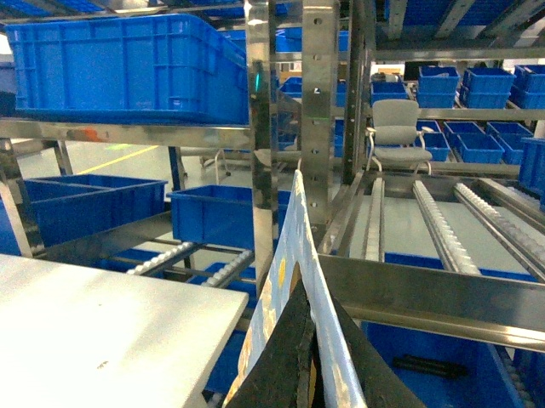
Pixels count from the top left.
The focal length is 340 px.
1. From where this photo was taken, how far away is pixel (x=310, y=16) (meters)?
It's about 0.511 m away.
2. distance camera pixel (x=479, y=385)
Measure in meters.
About 0.937 m.
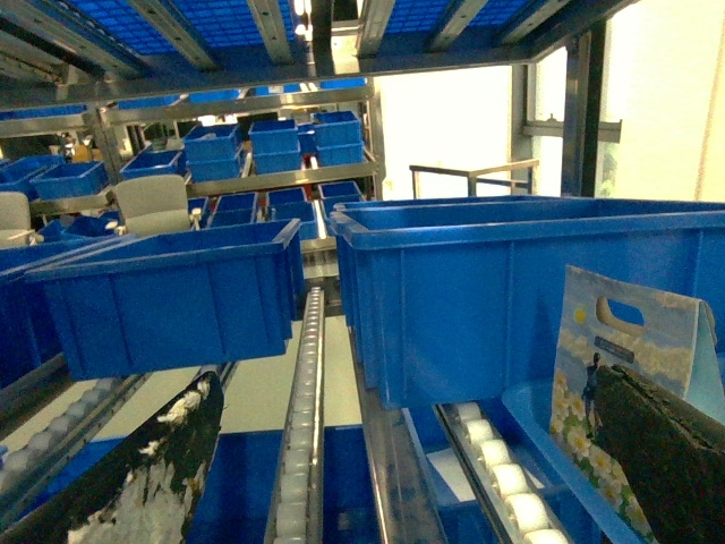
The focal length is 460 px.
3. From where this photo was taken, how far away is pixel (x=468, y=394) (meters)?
It's about 0.437 m away.
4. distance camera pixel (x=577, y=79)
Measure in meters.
About 0.862 m.
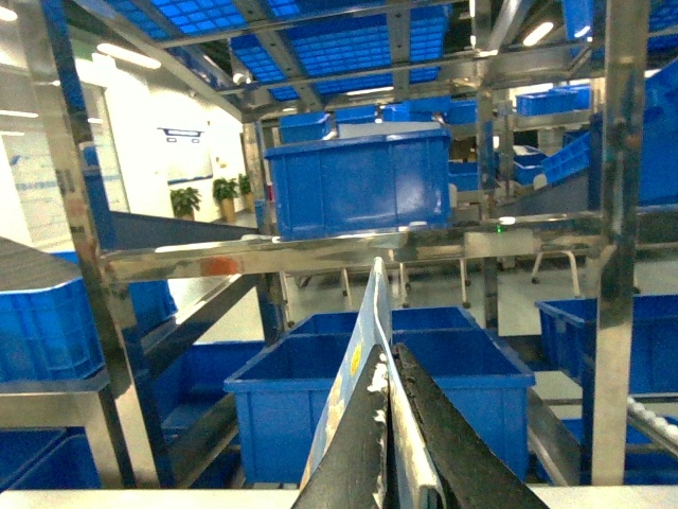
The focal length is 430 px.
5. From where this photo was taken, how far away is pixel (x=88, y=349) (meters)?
It's about 0.699 m away.
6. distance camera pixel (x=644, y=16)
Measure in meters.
About 0.408 m.
